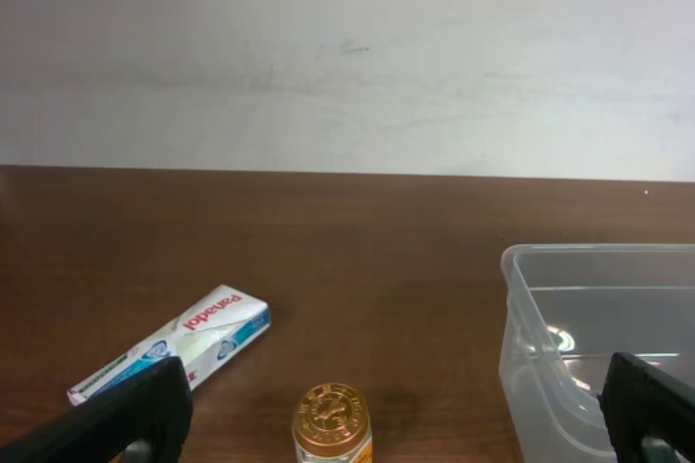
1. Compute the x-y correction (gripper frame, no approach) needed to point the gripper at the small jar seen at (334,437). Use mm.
left by 33 / down by 117
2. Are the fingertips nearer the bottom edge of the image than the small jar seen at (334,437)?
no
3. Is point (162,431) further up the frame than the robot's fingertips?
no
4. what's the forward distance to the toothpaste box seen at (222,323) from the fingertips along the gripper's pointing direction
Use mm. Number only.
177
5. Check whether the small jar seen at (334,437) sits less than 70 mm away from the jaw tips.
no
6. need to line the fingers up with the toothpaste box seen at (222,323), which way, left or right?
left
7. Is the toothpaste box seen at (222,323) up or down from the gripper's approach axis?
down
